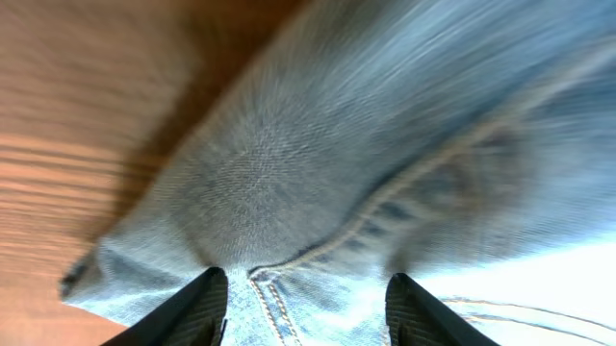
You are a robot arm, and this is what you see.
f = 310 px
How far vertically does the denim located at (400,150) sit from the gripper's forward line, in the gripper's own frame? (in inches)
up by 1.6 in
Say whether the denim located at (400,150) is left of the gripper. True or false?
false
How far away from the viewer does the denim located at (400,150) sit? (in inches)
3.2 in
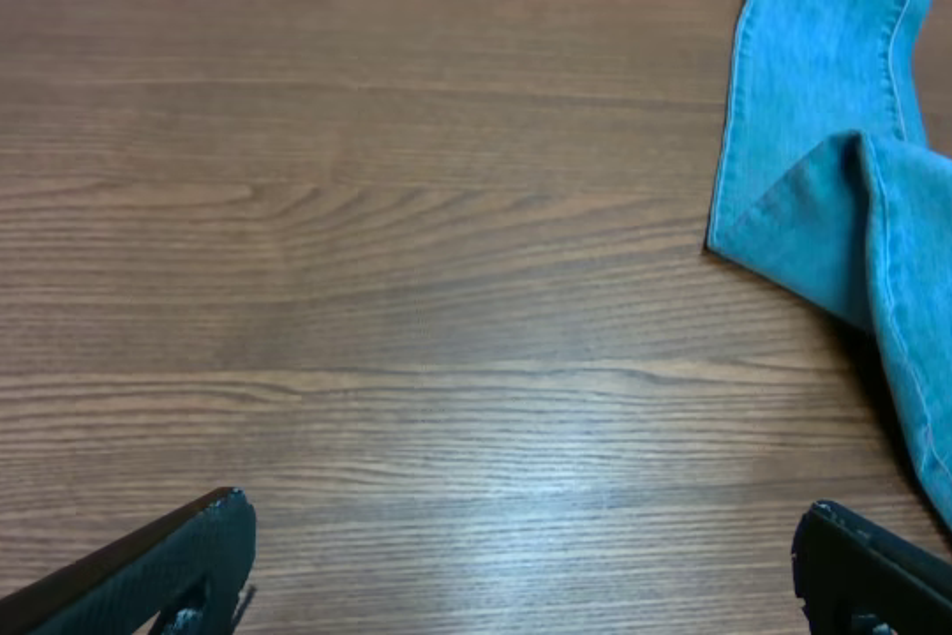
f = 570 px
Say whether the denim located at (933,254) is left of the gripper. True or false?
false
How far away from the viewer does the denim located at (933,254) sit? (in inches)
12.8 in
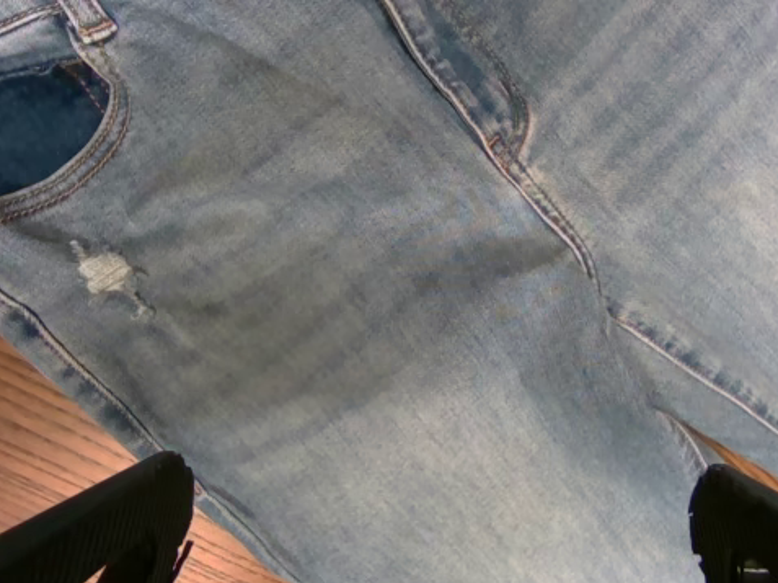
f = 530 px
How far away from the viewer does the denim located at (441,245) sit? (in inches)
9.9 in
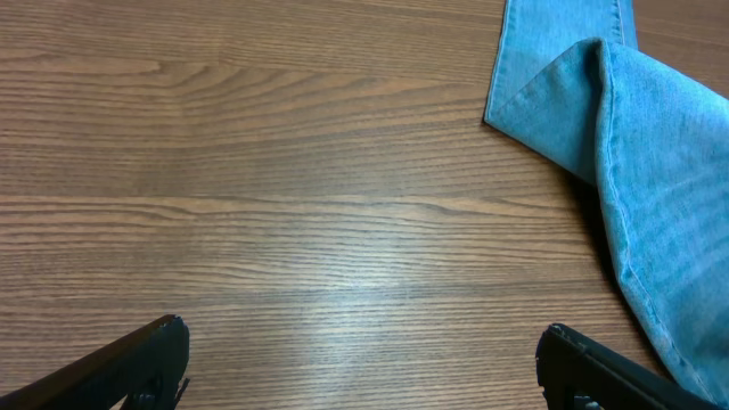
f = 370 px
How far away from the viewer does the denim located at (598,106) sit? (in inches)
11.7 in
